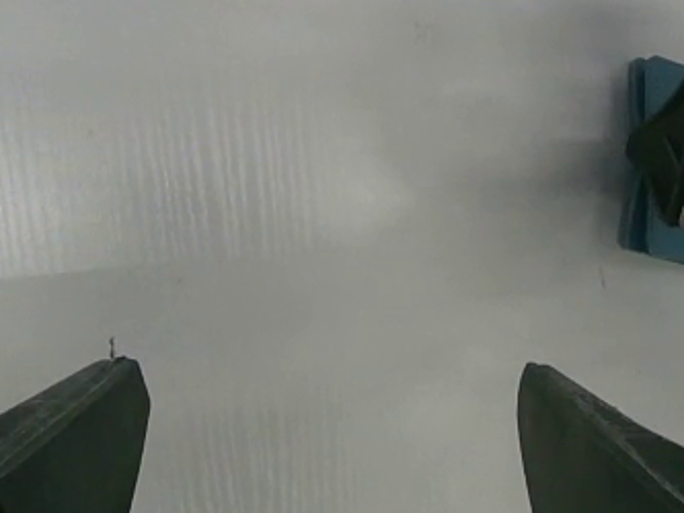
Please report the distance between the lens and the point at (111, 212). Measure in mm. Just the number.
296
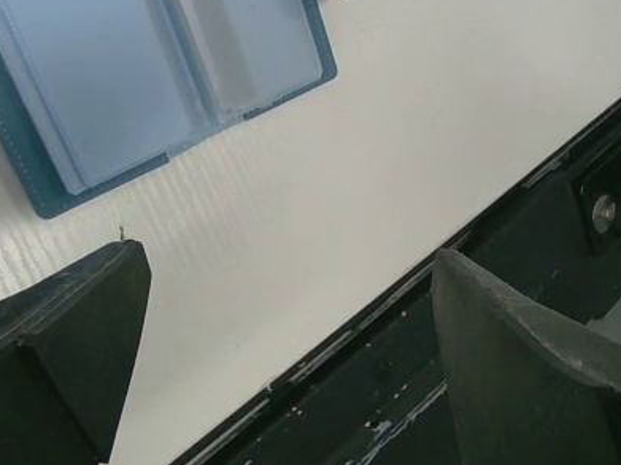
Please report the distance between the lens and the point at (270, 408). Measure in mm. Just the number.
333
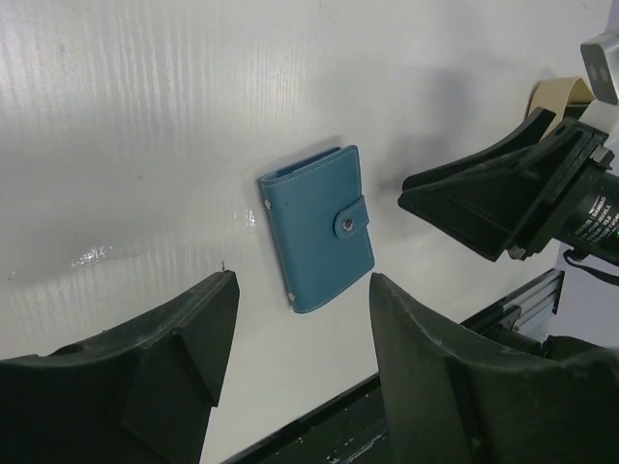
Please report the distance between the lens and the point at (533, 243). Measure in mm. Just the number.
253
